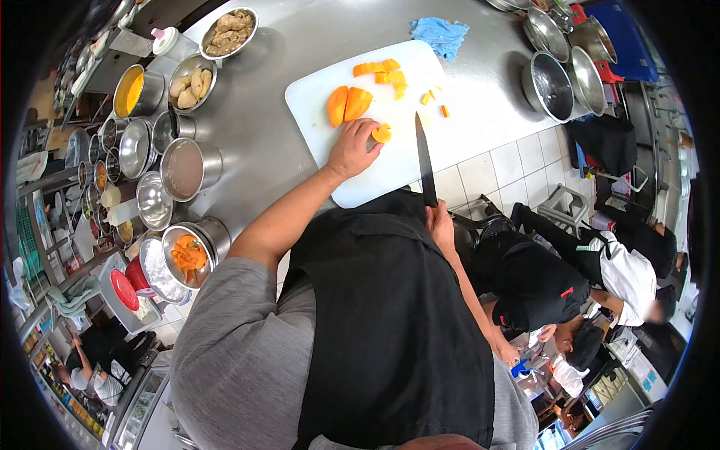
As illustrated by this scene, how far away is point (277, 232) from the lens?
0.38 meters

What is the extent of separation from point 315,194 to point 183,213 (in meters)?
0.44

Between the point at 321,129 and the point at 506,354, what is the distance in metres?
1.09

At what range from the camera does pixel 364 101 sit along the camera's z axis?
0.44m

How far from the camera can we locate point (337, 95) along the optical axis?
44.7 centimetres

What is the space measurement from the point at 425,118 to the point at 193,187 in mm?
578

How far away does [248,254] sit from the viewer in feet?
1.05

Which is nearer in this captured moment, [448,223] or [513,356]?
[448,223]

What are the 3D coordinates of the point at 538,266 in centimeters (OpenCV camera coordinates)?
(69.3, 13.9, 65.3)

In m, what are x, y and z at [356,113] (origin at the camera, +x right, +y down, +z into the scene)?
(0.005, -0.258, 0.462)

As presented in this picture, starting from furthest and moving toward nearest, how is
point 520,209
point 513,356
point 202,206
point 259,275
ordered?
point 520,209 → point 513,356 → point 202,206 → point 259,275

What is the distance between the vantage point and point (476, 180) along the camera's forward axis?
1.31 m

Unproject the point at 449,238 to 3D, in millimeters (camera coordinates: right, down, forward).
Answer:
(231, 20, 524)

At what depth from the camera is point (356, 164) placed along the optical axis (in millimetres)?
469

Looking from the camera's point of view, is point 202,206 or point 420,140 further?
point 202,206

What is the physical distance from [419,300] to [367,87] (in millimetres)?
464

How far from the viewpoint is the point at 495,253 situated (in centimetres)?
89.6

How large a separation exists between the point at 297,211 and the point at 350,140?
18.0cm

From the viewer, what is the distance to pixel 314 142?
0.49m

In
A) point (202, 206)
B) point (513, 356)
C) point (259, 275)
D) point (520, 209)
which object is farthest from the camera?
point (520, 209)

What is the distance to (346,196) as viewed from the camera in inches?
21.39

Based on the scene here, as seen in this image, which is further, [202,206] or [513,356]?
[513,356]

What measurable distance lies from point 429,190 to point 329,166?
0.24 meters
